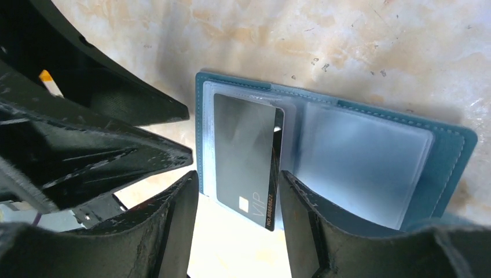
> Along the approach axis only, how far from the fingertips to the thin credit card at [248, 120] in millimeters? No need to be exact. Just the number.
29
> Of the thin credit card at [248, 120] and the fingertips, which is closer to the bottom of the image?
the fingertips
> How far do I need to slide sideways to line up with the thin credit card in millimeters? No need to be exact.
6 right
